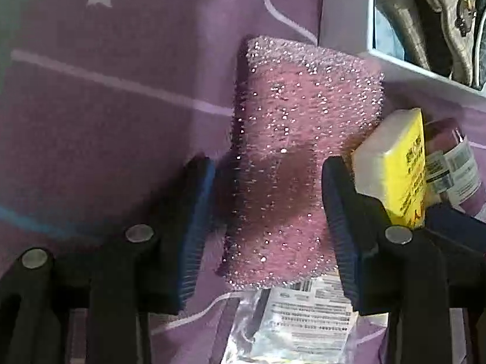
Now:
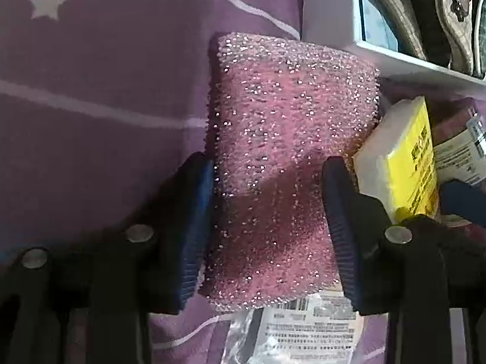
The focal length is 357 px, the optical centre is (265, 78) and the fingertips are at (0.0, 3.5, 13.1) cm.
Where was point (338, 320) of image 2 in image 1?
[337, 302]
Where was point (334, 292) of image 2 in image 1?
[335, 277]
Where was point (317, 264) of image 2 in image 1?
[323, 248]
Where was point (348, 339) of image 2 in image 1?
[344, 321]
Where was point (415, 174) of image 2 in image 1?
[408, 176]
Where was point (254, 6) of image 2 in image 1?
[282, 12]
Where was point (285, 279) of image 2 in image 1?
[295, 261]
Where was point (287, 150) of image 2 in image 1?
[303, 144]
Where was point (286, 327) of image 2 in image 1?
[290, 306]
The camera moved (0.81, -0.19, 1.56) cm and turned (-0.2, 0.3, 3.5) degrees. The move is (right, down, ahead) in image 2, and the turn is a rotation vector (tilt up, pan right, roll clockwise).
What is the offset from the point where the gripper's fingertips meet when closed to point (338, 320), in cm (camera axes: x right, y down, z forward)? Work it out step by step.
Match in image 1: (337, 302)
Lens distortion: too large to triangulate
Depth by eye ~ 13.3 cm
Right of the camera ~ 3.3 cm
Down from the camera ~ 11.0 cm
Offset = (right, down, depth) - fingertips = (3.3, 11.0, 13.3) - (0.0, 3.5, 13.1) = (3.3, 7.5, 0.2) cm
Between the fingers? no
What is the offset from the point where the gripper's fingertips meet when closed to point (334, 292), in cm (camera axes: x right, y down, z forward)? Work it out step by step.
Match in image 1: (335, 277)
Lens distortion: too large to triangulate
Depth by eye ~ 13.8 cm
Right of the camera ~ 3.1 cm
Down from the camera ~ 9.7 cm
Offset = (right, down, depth) - fingertips = (3.1, 9.7, 13.8) - (0.0, 3.5, 13.1) = (3.1, 6.2, 0.7) cm
Between the fingers? no
